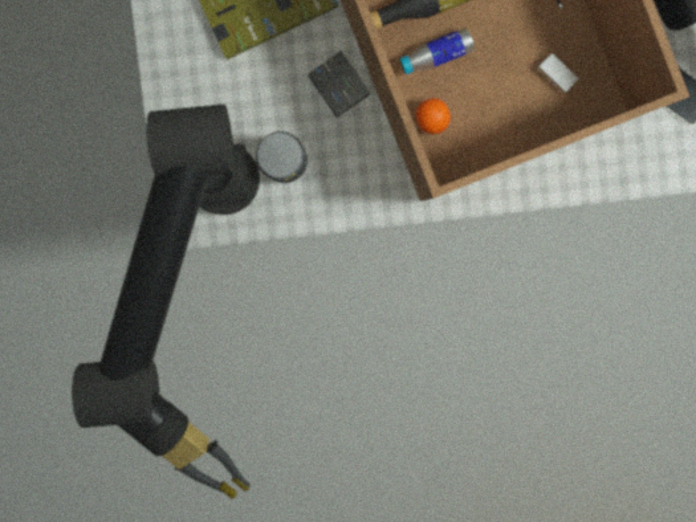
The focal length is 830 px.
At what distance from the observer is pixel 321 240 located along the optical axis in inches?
88.35

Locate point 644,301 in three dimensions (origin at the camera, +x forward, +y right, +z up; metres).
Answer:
(2.259, 0.794, -0.108)

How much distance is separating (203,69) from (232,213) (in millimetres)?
257

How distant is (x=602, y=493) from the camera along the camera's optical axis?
89.97 inches

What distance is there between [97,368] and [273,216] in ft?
1.388

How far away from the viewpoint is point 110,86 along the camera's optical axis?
221.9cm

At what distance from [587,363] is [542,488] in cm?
36.0

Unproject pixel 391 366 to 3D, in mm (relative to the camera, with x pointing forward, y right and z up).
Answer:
(2263, 118, -285)

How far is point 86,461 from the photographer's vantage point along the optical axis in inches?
89.37

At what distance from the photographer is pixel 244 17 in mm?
1419

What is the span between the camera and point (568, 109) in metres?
1.449

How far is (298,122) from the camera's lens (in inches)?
57.05

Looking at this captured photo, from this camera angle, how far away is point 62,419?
7.426 ft

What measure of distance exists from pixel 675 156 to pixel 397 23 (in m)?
0.533

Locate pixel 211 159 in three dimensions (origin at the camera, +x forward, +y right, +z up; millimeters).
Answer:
(1118, -184, 137)

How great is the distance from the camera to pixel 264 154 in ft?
4.321

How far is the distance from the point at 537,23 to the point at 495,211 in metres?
0.330
